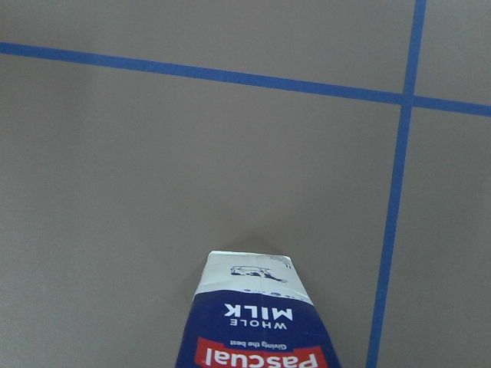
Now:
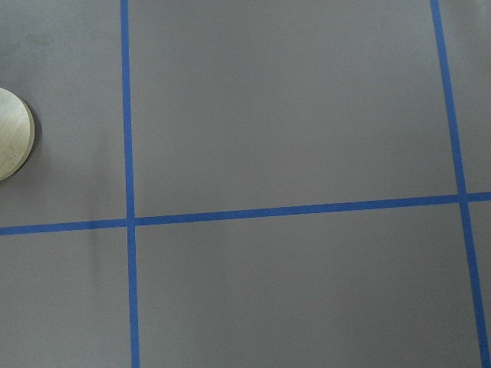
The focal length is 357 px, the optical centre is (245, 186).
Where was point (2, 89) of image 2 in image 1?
out of view
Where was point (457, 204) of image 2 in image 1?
[399, 106]
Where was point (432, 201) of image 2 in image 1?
[368, 95]
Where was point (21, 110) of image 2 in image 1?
out of view
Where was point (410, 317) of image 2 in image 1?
[304, 234]
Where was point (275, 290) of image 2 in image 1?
[143, 170]
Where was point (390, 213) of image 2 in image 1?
[311, 100]
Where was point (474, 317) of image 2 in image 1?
[381, 247]
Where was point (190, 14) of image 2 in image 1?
out of view
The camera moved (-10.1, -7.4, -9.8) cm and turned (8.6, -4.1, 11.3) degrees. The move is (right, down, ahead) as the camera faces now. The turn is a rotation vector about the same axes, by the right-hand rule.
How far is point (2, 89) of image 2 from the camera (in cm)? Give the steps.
Match in image 1: out of view, so can't triangulate
Estimated depth ~ 45.2 cm
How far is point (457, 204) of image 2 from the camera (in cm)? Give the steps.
Match in image 1: (399, 106)
Lens distortion: small
Without the rotation = (399, 106) rotated by (-8.6, 4.1, -11.3) degrees = (411, 128)
Parallax in y = 128 - 204 = -76 px
Pixels from centre = 128 - 186 = -58 px
Depth = (focal length * move down - pixels from centre * move ahead) / parallax = (357 * (-7.4) - (-58) * (-9.8)) / (-76) = (-2641.8 - 568.4) / (-76) = -3210.2 / (-76) = 42.2 cm
